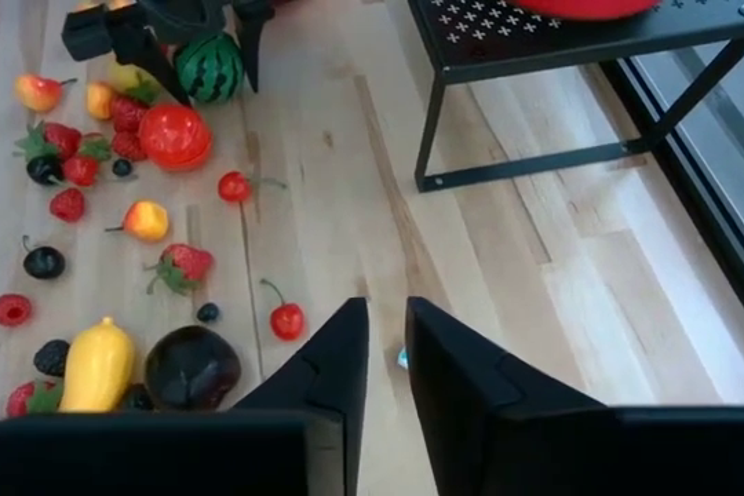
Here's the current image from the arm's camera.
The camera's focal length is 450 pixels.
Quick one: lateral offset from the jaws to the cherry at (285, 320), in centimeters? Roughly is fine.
Left 6 centimeters.

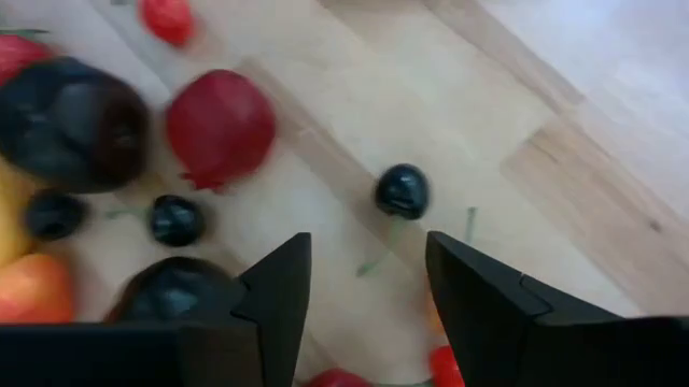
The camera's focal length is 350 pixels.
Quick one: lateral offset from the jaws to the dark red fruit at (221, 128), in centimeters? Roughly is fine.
Left 6 centimeters.

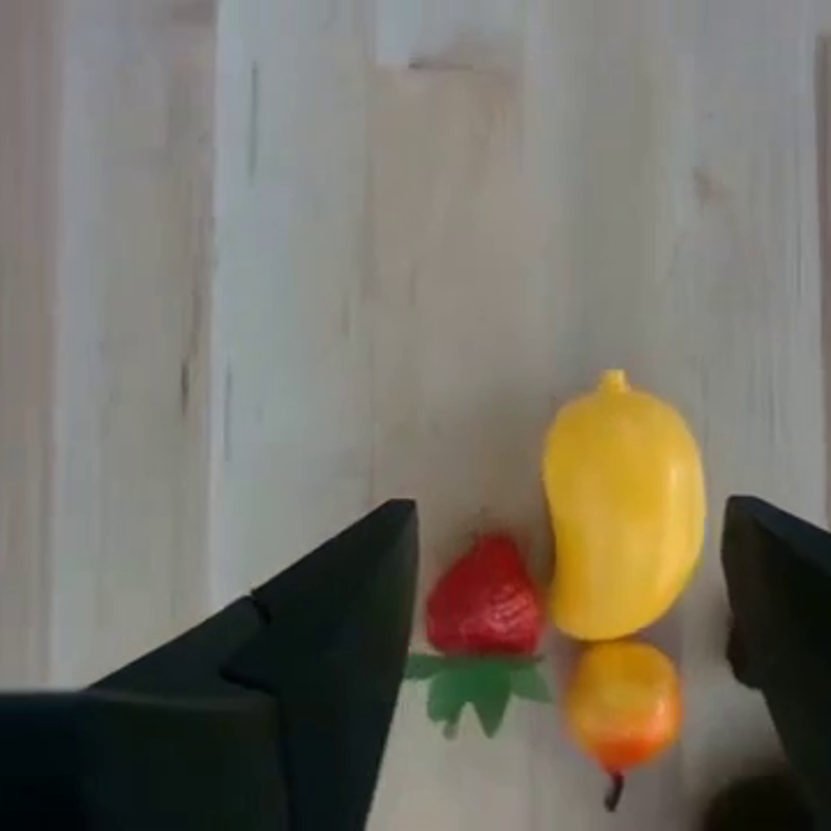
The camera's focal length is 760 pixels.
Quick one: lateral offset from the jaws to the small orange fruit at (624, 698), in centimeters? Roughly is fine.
Right 2 centimeters.

